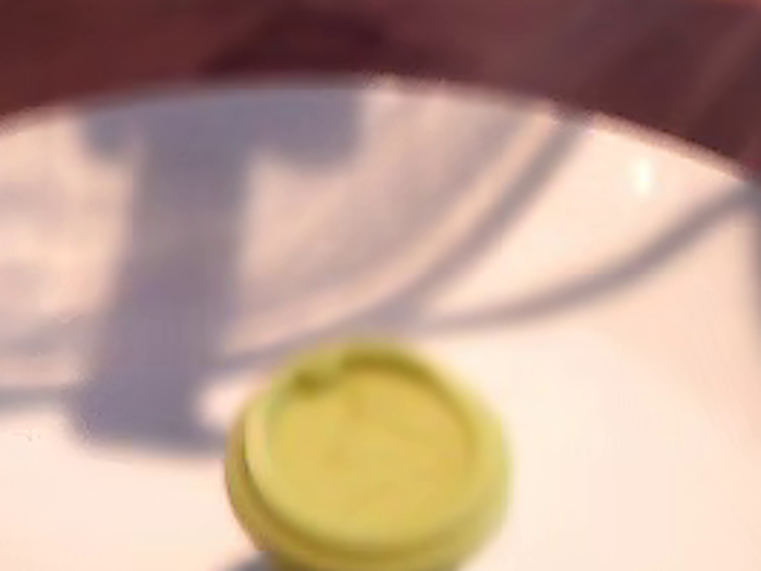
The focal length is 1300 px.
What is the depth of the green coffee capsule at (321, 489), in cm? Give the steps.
Real size ~ 2.8 cm
Endpoints: (230, 445), (468, 561)
Size in pixels = sqrt((468 - 230)**2 + (561 - 445)**2) = 265 px
Distance = focal length * real size / size in pixels = 1300 * 2.8 / 265 = 13.7 cm
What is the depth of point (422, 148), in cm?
20.8
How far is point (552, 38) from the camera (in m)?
0.26
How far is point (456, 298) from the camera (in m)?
0.20
